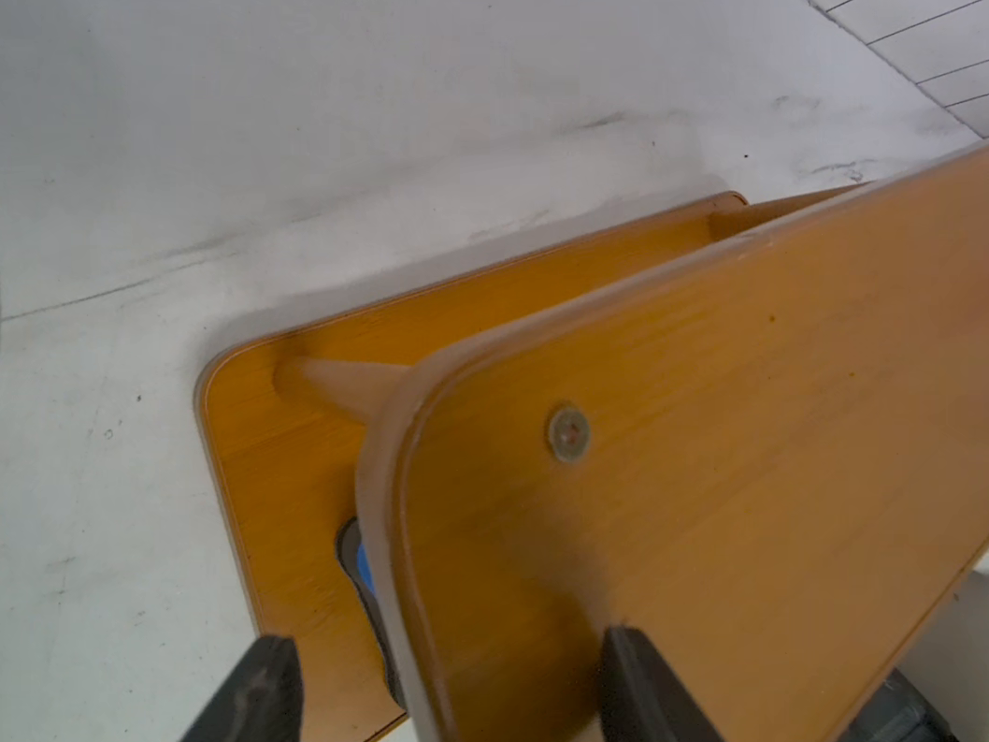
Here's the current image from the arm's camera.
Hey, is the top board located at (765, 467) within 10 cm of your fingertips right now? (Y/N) Y.
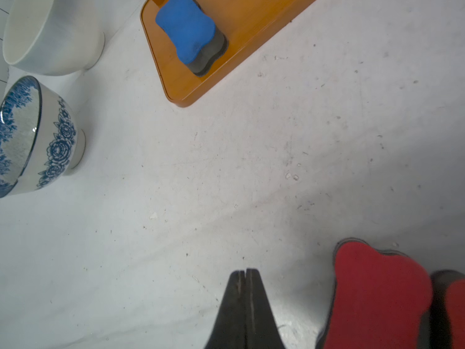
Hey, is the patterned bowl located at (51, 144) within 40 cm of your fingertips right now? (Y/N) Y.
